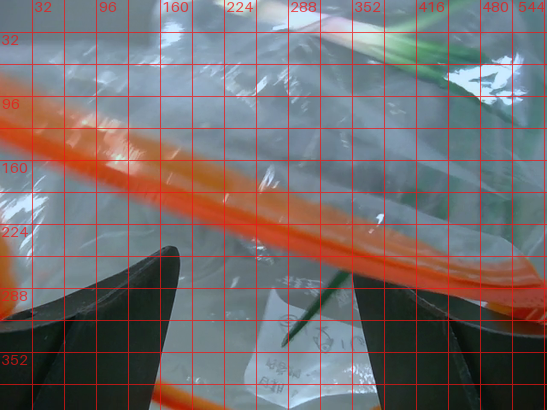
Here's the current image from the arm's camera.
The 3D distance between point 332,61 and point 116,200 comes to 16.4 centimeters.
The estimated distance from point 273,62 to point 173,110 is 7.0 centimeters.
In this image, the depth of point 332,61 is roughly 21.0 centimeters.
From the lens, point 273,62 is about 20.9 centimeters away.
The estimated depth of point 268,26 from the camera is 21.0 centimeters.
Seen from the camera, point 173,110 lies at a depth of 21.3 centimeters.
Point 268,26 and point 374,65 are 7.1 centimeters apart.
